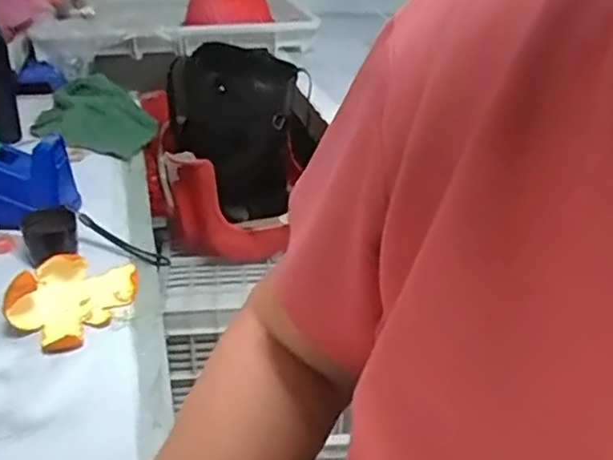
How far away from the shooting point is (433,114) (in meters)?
0.216

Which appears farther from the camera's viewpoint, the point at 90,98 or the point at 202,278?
the point at 90,98

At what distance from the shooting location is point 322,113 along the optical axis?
101.9cm

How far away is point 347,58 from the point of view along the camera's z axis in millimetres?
1528

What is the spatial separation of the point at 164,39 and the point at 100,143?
0.326 m

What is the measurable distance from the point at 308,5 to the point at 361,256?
1293 millimetres

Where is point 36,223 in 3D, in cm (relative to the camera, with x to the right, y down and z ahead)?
(-27.8, -0.6, 63.5)

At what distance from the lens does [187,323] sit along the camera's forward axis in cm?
84.0

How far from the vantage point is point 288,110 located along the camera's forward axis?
91.5cm

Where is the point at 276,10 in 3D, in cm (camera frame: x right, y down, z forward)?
(-7.1, -50.7, 144.5)

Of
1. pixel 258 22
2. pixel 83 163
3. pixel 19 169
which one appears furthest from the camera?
pixel 258 22

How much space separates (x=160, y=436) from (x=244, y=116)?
50.2 centimetres

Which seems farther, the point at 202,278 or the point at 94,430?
the point at 202,278

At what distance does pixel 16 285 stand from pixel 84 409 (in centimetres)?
13.3

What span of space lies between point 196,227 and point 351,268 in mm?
604

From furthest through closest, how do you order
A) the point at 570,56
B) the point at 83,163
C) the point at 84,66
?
the point at 84,66 > the point at 83,163 > the point at 570,56

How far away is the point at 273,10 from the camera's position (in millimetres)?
1443

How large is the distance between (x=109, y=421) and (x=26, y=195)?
0.345 m

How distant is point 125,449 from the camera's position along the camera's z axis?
440mm

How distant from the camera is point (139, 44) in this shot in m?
1.256

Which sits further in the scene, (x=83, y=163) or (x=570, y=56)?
(x=83, y=163)

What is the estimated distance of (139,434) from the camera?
1.476 ft

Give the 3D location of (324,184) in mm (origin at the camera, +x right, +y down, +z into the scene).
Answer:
(9, -23, 314)
